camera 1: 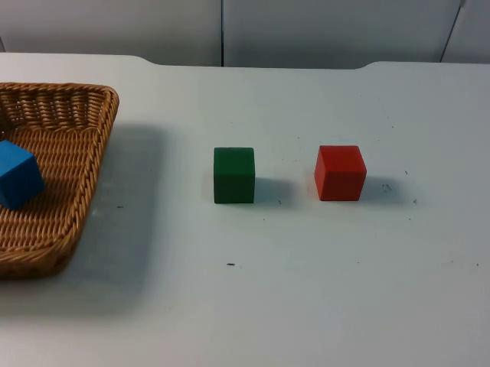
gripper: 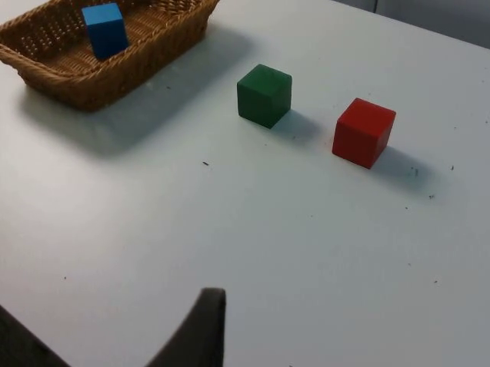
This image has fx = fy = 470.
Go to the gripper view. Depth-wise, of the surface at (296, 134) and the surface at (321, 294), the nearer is the surface at (321, 294).
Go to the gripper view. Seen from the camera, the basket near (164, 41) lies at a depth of 0.63 m.
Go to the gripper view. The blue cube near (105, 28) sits 0.65 m from the camera.
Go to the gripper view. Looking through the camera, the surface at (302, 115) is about 0.60 m away.
